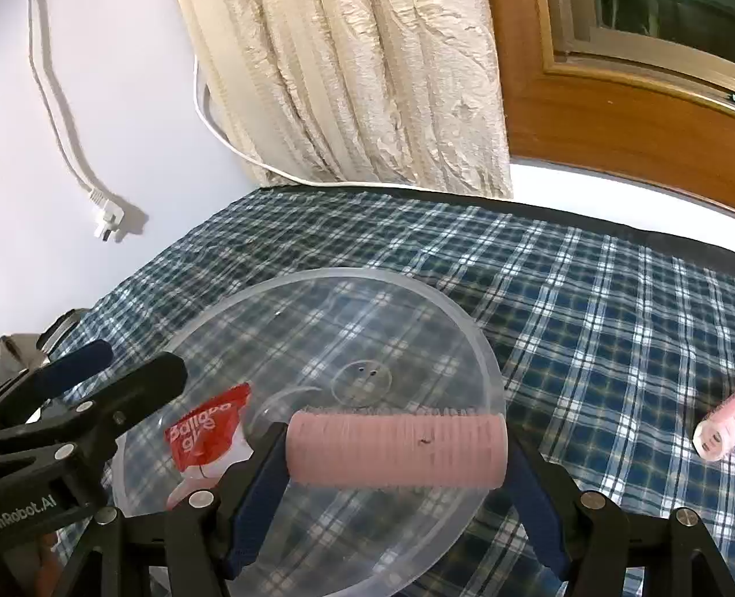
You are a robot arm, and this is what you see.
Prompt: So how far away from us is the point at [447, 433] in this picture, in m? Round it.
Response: 0.10 meters

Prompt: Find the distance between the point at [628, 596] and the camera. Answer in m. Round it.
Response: 0.08 meters

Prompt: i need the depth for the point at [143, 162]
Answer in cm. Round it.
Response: 44 centimeters

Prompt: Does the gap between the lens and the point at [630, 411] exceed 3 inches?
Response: yep

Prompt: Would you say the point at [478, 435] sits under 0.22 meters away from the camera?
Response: yep

